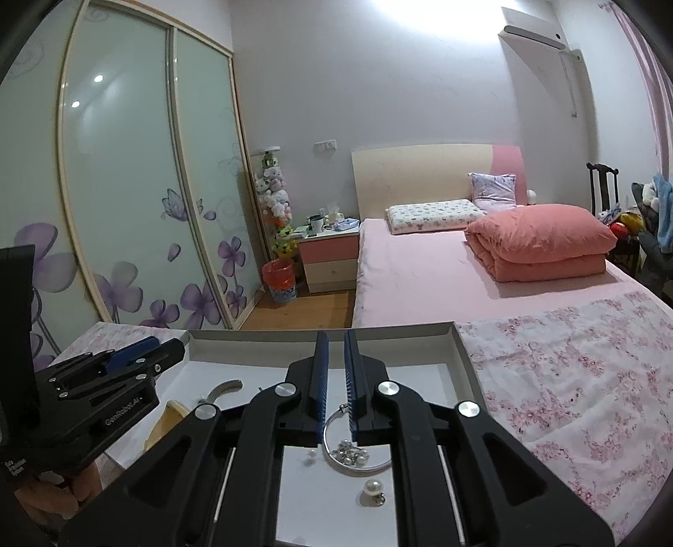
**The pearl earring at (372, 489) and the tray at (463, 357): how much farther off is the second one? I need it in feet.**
~0.3 ft.

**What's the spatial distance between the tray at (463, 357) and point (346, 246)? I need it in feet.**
~5.4 ft.

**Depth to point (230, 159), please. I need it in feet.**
~5.7 ft.

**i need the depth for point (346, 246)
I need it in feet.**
~6.0 ft.

